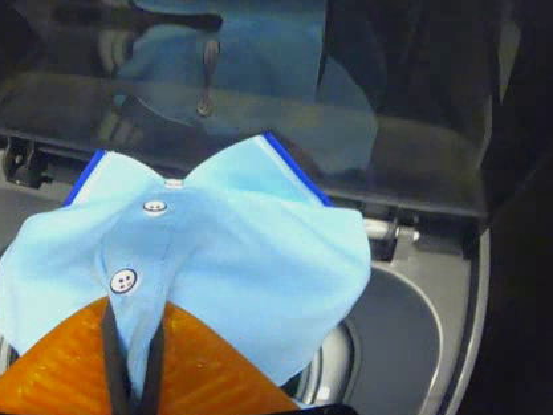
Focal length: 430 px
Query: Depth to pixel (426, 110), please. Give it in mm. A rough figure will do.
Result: 192 millimetres
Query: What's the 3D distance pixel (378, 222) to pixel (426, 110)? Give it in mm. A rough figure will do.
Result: 82 millimetres
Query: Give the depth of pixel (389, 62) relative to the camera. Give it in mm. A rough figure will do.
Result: 170 millimetres
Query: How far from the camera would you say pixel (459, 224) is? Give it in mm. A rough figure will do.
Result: 244 millimetres
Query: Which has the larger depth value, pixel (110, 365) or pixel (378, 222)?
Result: pixel (378, 222)
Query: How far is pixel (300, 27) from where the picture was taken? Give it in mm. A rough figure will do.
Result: 159 millimetres
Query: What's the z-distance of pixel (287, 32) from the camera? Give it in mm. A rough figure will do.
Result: 163 millimetres
